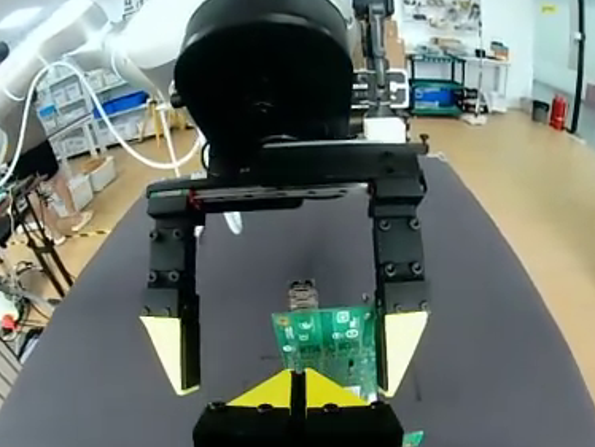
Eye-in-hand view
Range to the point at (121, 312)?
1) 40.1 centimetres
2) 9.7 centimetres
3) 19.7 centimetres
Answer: 1
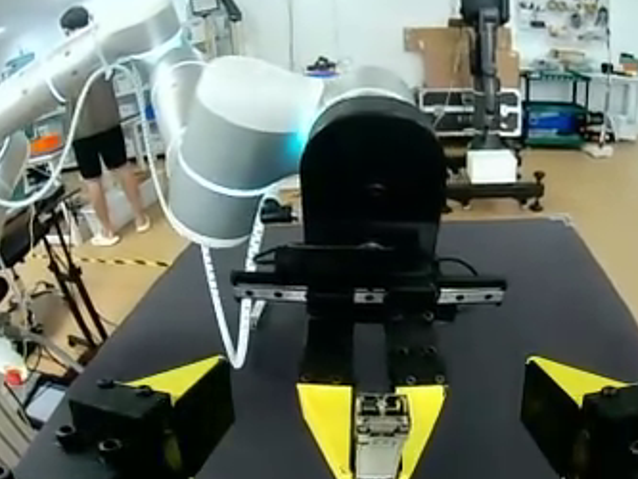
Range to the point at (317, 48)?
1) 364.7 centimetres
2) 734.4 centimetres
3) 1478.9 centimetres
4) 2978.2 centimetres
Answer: 1
